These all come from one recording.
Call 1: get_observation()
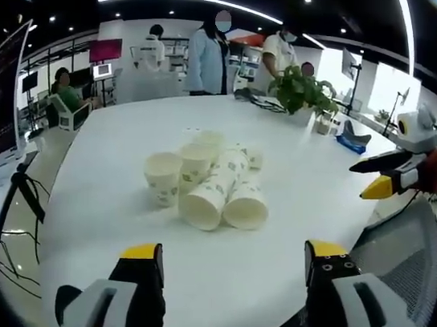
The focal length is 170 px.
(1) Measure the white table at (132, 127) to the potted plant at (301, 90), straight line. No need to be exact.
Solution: 772 millimeters
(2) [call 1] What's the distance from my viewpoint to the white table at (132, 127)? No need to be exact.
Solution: 621 millimeters
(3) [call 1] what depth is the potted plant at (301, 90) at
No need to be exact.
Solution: 690 millimeters
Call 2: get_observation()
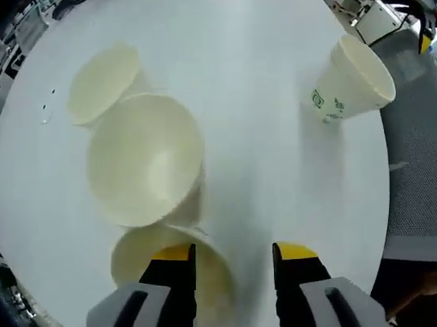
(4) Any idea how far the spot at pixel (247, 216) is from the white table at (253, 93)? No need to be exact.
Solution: 133 millimeters
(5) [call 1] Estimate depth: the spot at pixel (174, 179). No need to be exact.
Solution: 276 millimeters
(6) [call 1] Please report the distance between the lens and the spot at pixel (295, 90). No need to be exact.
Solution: 698 millimeters
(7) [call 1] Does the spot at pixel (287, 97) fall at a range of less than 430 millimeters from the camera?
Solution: no
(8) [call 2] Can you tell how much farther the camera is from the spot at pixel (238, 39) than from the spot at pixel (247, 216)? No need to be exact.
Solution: 37 millimeters
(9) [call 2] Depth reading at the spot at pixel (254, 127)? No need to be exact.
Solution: 174 millimeters
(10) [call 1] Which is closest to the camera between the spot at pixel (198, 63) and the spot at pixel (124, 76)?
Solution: the spot at pixel (124, 76)
